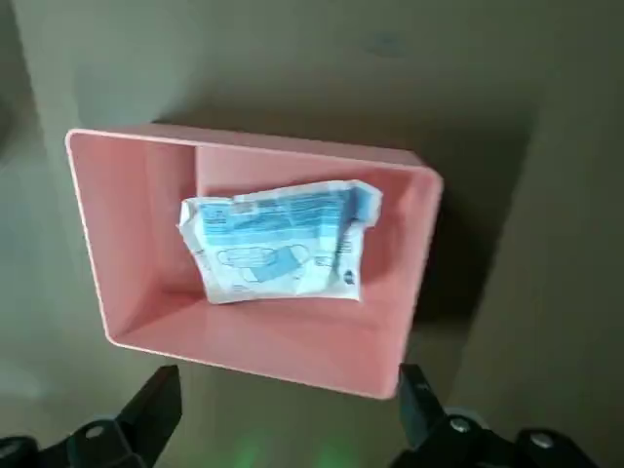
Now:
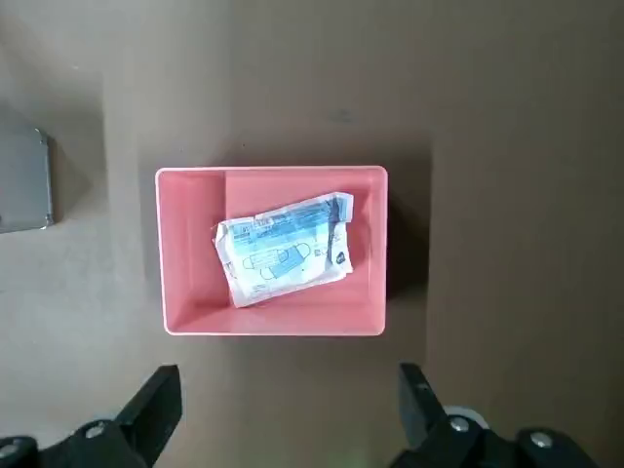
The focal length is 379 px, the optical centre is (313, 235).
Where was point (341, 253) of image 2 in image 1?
[350, 273]
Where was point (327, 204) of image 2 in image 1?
[340, 196]
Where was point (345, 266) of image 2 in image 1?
[355, 288]
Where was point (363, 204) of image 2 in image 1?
[397, 200]
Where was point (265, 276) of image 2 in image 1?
[246, 277]
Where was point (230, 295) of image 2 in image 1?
[204, 288]
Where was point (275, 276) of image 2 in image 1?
[259, 280]
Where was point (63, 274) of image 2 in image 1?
[9, 230]
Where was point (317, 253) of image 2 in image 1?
[318, 262]
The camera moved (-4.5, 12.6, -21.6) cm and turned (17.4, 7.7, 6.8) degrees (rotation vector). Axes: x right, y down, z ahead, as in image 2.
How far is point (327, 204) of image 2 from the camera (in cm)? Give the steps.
In image 1: (340, 196)
Lens distortion: small
Corrected for the turn = (340, 196) rotated by (-17.4, -7.7, -6.8) degrees = (291, 312)
Disparity in y = 312 - 204 = 108 px
Pixels from centre = 312 - 235 = 77 px
Depth = (focal length × move down - pixels from centre × move ahead) / disparity = (379 × 12.6 - 77 × (-21.6)) / 108 = (4775.4 - (-1663.2)) / 108 = 6438.6 / 108 = 59.6 cm
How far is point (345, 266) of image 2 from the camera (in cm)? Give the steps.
In image 1: (355, 288)
Lens distortion: small
Corrected for the turn = (355, 288) rotated by (-17.4, -7.7, -6.8) degrees = (319, 411)
Disparity in y = 411 - 266 = 145 px
Pixels from centre = 411 - 235 = 176 px
Depth = (focal length × move down - pixels from centre × move ahead) / disparity = (379 × 12.6 - 176 × (-21.6)) / 145 = (4775.4 - (-3801.6)) / 145 = 8577 / 145 = 59.2 cm
